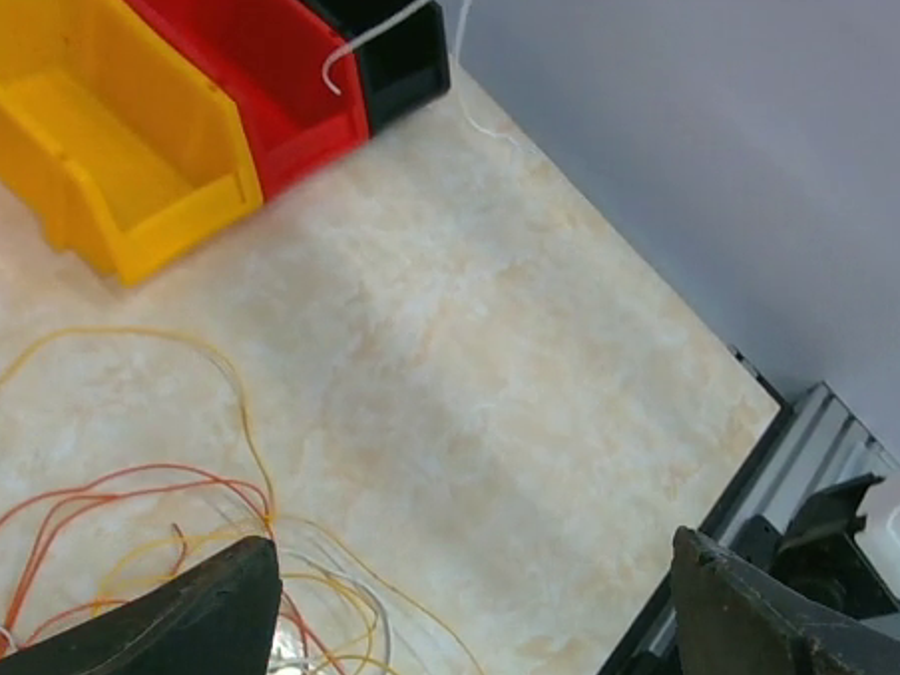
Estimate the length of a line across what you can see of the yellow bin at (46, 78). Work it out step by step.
True size ≈ 13.1 cm
Edges: (1, 180), (145, 23)
Apparent size = sqrt((145 - 1)^2 + (180 - 23)^2) = 213 px
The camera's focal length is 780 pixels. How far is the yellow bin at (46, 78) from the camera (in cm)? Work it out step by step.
Distance from the camera = focal length * true size / apparent size = 780 * 13.1 / 213 = 48.0 cm
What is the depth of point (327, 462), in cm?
49.0
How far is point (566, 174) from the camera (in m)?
0.799
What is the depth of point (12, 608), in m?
0.376
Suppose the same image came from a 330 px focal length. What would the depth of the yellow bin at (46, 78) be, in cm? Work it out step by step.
Distance from the camera = focal length * true size / apparent size = 330 * 13.1 / 213 = 20.3 cm
